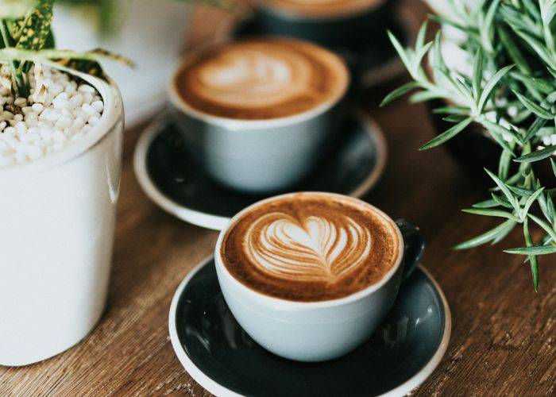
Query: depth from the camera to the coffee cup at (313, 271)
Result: 44.0 centimetres.
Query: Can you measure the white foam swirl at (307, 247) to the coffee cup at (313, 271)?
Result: 2.0 centimetres.
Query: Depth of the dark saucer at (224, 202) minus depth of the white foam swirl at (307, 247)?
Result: 12.0 centimetres.
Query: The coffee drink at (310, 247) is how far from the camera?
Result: 45.6 centimetres.
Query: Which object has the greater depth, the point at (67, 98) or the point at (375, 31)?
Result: The point at (375, 31).
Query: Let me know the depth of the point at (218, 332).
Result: 46.9 centimetres.
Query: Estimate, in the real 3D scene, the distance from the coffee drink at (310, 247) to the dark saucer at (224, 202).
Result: 13.3 centimetres.
